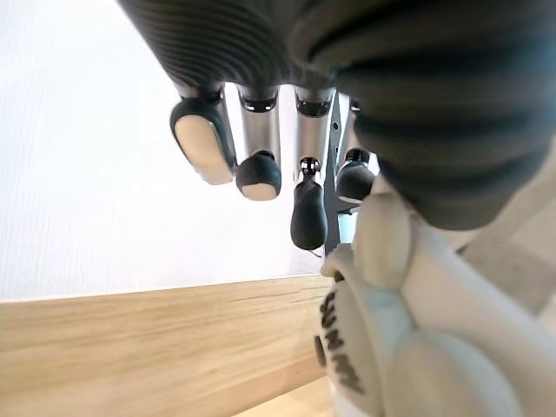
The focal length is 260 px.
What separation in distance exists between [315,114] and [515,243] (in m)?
0.141

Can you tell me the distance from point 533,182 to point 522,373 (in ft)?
0.498

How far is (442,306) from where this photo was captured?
63 millimetres

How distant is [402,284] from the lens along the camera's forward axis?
2.65 inches

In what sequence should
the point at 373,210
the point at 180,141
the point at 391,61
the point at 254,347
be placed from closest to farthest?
1. the point at 391,61
2. the point at 373,210
3. the point at 180,141
4. the point at 254,347

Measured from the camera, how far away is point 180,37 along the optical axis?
6.3 centimetres

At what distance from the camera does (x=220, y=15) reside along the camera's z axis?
58 millimetres

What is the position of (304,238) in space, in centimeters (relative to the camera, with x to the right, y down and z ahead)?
(0.9, 1.1, 12.5)

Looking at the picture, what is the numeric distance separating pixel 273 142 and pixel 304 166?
0.073 ft

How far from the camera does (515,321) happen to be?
0.056 m

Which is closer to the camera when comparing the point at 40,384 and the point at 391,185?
the point at 391,185

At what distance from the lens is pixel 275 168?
0.122 metres

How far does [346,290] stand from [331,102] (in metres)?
0.083

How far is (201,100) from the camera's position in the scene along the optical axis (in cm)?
8.6

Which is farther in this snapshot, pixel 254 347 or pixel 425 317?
pixel 254 347

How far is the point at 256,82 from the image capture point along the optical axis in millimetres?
80

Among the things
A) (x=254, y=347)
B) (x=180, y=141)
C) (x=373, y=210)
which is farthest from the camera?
(x=254, y=347)

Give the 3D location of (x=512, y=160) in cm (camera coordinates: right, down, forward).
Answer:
(4.3, -1.0, 4.9)

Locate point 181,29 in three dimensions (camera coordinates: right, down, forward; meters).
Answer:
(-0.024, -0.043, 0.061)

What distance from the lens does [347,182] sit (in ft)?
0.413

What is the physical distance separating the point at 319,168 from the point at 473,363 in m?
0.105

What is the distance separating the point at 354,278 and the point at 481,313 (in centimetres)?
2.8

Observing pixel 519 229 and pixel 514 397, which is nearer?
pixel 514 397
